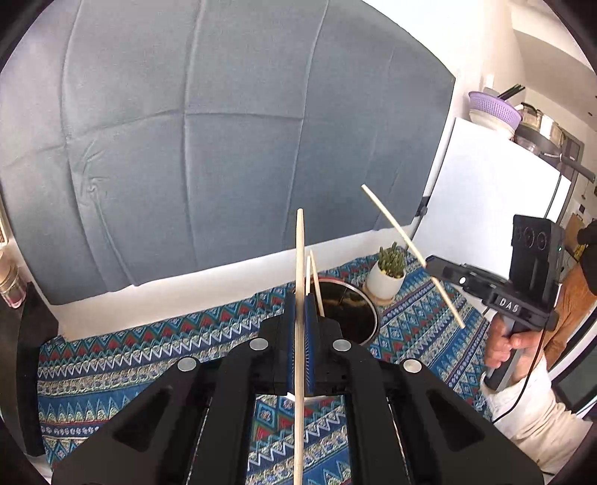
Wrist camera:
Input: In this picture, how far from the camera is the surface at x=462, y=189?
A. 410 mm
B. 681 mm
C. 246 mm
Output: B
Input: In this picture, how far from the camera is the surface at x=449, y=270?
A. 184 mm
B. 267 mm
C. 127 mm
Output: A
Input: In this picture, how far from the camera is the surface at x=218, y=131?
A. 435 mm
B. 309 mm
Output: B
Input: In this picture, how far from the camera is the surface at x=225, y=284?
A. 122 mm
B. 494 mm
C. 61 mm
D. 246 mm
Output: B
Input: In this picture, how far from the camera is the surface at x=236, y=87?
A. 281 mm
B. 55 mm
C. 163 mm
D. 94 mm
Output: A
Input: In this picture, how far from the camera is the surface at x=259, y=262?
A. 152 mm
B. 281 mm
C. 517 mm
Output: C
